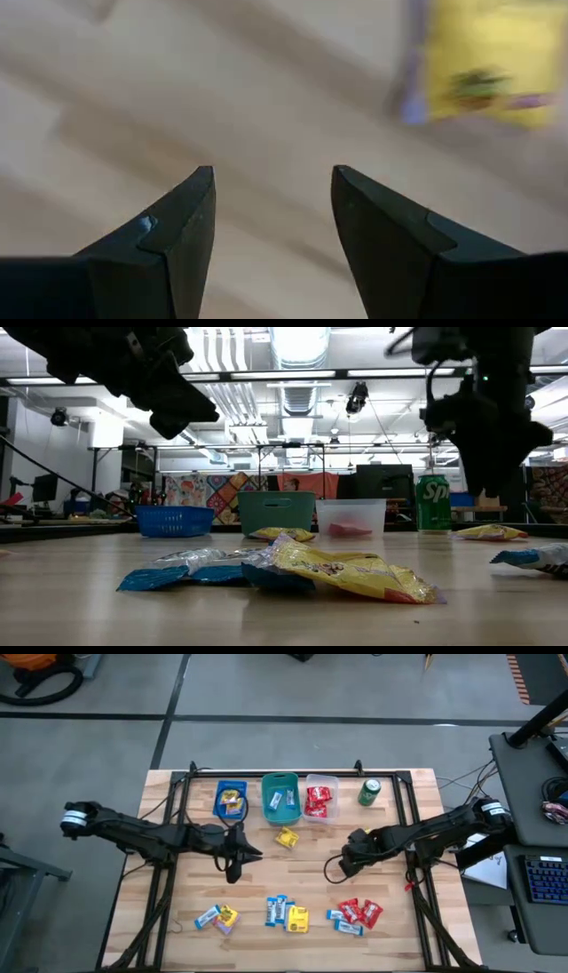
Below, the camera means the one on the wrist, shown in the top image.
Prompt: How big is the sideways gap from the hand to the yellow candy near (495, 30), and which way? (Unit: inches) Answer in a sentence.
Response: It comes to 3.6 inches right.

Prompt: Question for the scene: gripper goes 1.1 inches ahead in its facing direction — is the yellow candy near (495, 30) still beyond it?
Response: Yes

